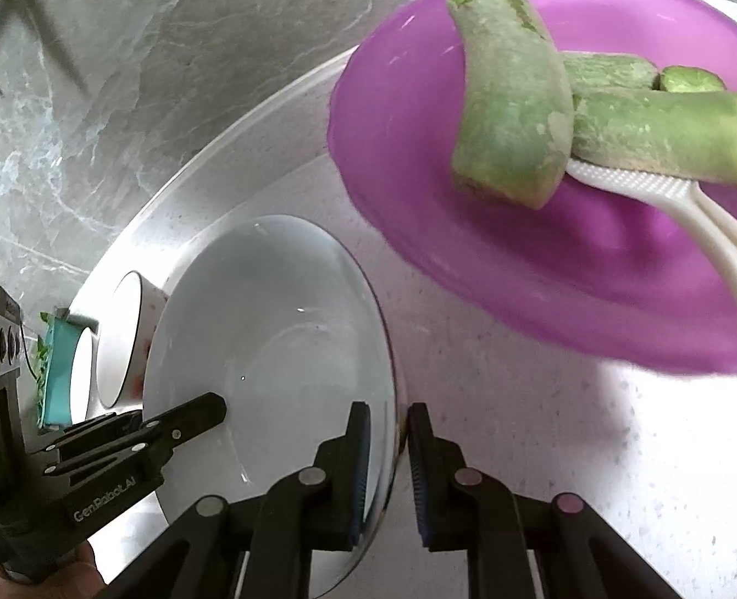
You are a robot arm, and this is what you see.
Looking through the camera, the spot at pixel [586, 246] is about 12.2 cm away.
From where the picture was taken, the spot at pixel [505, 389] is about 12.4 cm away.
The range from the camera to the spot at pixel [248, 526] is 5.9 cm.
The distance from the camera to the spot at pixel [395, 531] is 12.4 cm.
